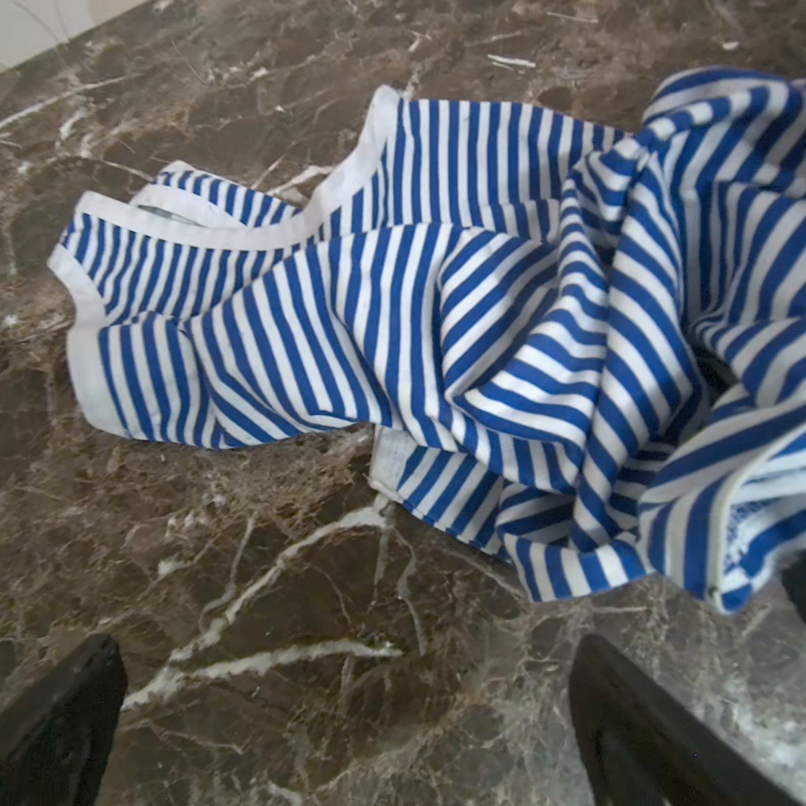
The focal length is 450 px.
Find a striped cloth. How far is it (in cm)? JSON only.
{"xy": [614, 326], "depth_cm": 13.7}
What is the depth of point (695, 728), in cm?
6.9
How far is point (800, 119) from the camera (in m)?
0.130
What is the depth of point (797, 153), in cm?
13.3
